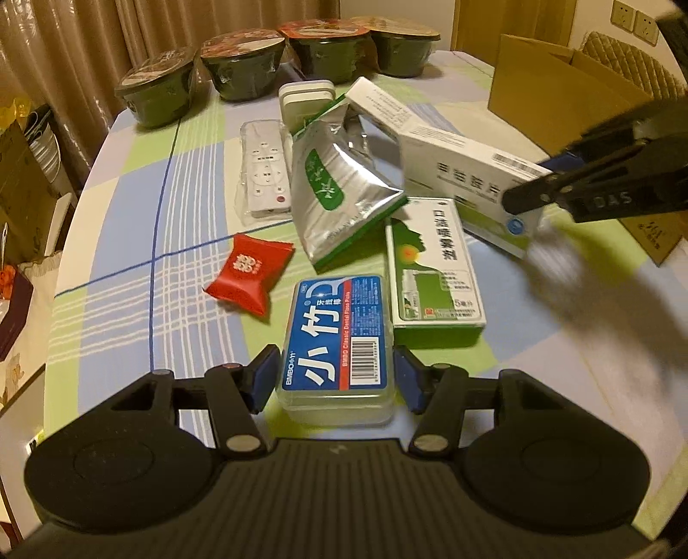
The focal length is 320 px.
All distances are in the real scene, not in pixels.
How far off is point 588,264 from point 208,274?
0.33 m

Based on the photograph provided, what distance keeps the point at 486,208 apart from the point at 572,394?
0.495 feet

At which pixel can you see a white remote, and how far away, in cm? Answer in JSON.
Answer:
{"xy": [265, 168], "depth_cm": 28.8}

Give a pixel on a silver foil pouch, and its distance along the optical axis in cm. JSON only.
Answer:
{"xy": [340, 194], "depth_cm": 22.6}

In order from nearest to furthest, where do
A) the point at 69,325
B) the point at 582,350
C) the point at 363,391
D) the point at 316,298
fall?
the point at 363,391, the point at 316,298, the point at 582,350, the point at 69,325

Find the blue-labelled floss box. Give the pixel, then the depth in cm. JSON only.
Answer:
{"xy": [338, 340], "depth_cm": 14.2}

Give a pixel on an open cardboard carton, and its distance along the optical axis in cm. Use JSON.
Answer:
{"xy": [559, 86], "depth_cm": 26.4}

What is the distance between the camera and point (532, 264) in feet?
0.76

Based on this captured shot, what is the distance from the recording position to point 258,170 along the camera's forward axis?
28.5cm

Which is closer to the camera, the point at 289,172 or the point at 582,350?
the point at 582,350

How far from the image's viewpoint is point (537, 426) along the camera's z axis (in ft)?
0.19

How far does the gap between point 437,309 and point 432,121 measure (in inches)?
11.75

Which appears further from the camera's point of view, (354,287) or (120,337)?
(120,337)

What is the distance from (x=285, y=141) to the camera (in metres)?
0.33

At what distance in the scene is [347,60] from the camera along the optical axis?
1.346ft

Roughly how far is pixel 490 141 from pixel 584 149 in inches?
7.66

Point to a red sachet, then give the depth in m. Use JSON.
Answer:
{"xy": [250, 271], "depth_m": 0.213}

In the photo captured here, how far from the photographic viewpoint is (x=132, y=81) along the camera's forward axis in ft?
1.07

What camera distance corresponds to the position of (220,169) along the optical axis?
0.32m

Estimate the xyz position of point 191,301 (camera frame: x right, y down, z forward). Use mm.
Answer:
(-109, 20, 221)

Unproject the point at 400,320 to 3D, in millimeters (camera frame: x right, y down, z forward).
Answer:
(34, 25, 174)

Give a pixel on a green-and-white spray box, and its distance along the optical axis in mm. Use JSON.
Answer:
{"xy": [434, 280], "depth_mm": 189}

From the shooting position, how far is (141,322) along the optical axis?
21.0 centimetres
